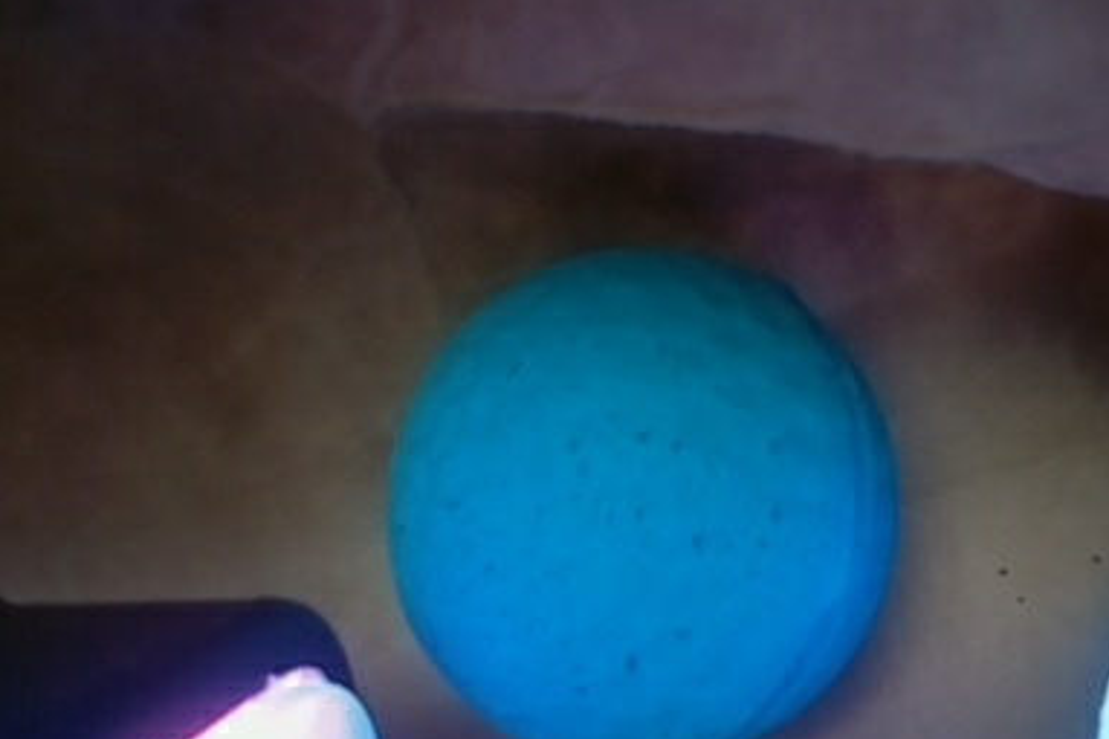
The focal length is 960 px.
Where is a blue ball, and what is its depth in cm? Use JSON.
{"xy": [644, 488], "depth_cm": 6.3}
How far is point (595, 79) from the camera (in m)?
0.060
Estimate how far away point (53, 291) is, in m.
0.078
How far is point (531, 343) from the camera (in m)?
0.069
